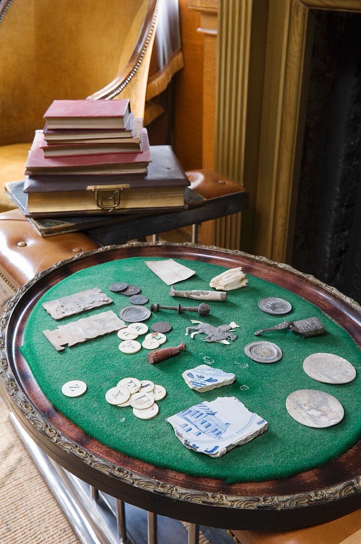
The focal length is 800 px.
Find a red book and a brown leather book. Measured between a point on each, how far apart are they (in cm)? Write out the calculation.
Red book: at (88, 161), depth ≈ 127.4 cm
Brown leather book: at (110, 190), depth ≈ 128.8 cm
Gap in the image plane ≈ 5.6 cm
Depth gap = 128.8 - 127.4 = 1.4 cm
Distance = √(gap in the image plane² + depth gap²) = √(5.6² + 1.4²) = 5.8 cm
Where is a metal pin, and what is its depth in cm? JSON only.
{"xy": [180, 309], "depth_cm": 101.2}
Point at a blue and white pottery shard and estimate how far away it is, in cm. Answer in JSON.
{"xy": [217, 426], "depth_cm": 83.2}
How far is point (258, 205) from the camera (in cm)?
165.5
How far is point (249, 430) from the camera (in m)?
0.824
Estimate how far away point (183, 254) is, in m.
1.163
